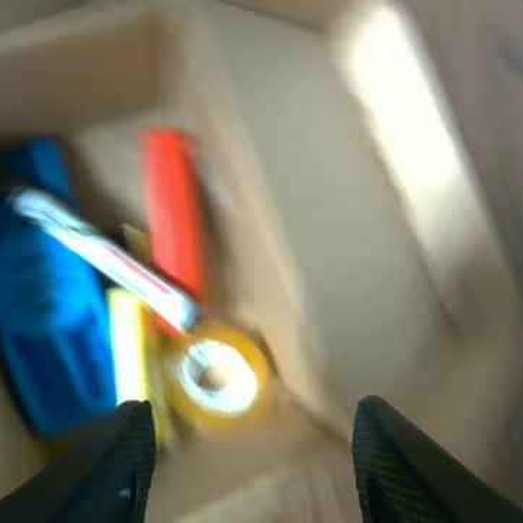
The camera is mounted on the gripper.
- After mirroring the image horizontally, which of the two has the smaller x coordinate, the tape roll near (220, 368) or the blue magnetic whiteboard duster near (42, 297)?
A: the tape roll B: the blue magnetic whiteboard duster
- A
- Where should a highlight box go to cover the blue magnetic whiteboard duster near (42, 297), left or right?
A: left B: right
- A
